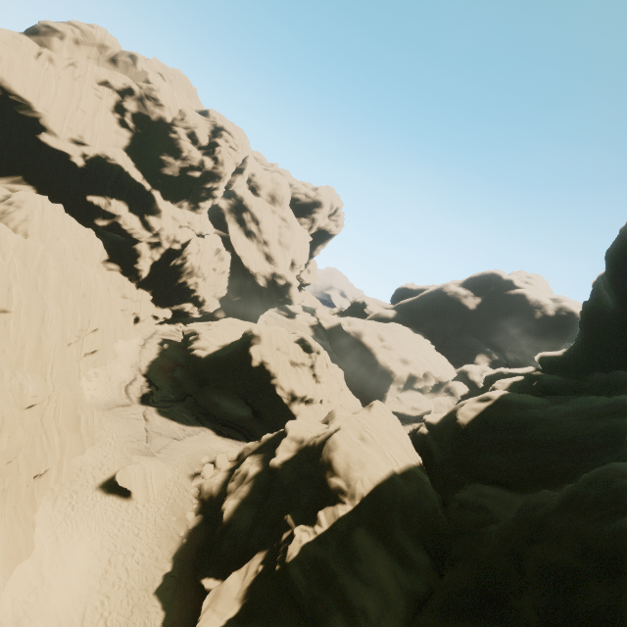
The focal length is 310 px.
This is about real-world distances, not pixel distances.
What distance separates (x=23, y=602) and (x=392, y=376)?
59542mm

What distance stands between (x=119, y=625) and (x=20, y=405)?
13.7m

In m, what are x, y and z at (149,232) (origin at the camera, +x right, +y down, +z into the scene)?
(-26.17, -12.89, 50.00)

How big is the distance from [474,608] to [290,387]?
25968 millimetres

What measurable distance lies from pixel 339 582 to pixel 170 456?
19142 millimetres

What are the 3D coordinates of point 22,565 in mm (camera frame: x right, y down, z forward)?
(-15122, 13089, 16266)

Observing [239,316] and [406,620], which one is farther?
[239,316]

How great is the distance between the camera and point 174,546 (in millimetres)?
21375

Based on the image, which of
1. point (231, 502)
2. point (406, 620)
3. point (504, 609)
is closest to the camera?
point (504, 609)

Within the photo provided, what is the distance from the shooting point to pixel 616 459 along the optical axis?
1908 centimetres

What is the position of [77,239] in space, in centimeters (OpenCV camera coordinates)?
(-3107, -975, 4134)

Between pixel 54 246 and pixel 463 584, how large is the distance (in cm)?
4654

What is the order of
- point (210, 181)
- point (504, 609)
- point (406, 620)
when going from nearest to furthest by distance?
point (504, 609) < point (406, 620) < point (210, 181)

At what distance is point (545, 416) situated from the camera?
27.0 m

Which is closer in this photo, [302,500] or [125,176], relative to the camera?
[302,500]

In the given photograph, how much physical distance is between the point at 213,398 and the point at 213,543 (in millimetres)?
18587

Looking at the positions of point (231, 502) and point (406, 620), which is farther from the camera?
point (231, 502)

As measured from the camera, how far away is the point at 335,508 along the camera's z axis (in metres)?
19.7

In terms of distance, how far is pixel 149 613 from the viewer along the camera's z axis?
1738 centimetres

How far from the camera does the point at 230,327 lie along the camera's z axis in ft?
167

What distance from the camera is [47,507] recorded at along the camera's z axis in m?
20.2

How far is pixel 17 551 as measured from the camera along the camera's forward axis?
16344 mm

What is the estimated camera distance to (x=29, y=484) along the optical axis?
19547mm
